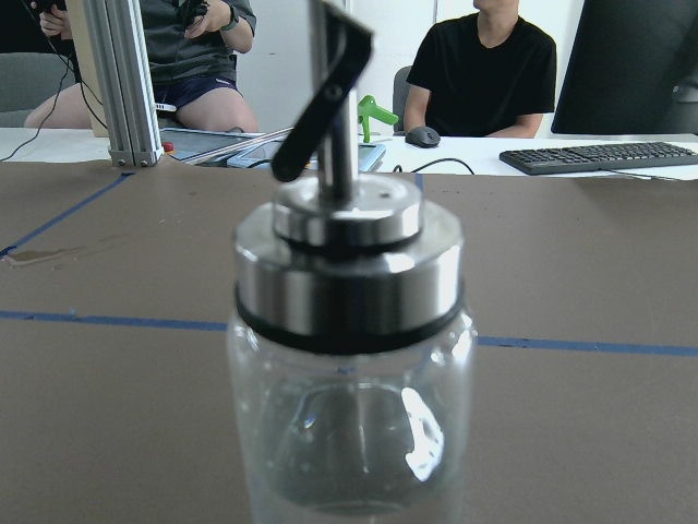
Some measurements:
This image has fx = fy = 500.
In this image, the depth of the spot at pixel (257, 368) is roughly 0.11 metres.
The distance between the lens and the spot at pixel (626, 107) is 0.77 metres.
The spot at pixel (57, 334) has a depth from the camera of 0.36 metres.
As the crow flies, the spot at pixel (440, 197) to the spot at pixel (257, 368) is 0.55 metres.
